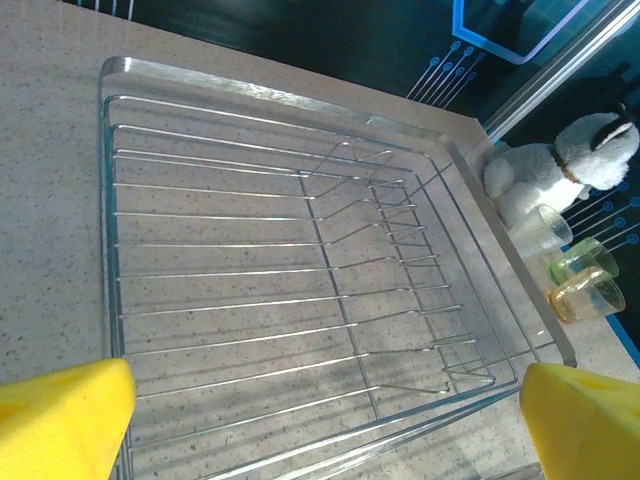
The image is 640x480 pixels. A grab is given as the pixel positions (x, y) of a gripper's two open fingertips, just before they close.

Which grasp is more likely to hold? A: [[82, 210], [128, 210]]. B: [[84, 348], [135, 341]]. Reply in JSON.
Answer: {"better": "A", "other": "off_balance"}

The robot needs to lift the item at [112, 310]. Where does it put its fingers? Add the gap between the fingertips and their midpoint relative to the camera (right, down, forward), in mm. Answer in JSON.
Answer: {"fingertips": [[82, 207], [127, 209]], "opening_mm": 29, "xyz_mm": [-152, -22, 274]}

